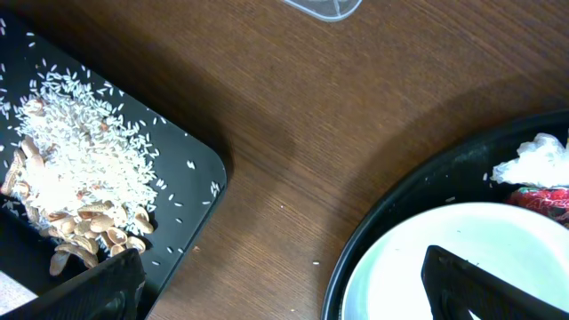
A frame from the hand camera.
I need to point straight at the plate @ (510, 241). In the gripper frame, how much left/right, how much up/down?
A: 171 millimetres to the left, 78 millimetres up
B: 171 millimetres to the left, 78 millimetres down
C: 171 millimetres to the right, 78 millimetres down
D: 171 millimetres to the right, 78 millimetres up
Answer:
C
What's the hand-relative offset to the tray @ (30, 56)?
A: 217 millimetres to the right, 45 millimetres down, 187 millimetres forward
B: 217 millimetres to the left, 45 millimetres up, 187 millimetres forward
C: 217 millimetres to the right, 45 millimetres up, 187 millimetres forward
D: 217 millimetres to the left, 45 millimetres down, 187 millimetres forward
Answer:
B
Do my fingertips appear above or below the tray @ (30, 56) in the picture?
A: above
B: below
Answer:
B
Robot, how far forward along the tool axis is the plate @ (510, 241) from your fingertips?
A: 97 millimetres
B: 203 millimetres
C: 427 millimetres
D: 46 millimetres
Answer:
A
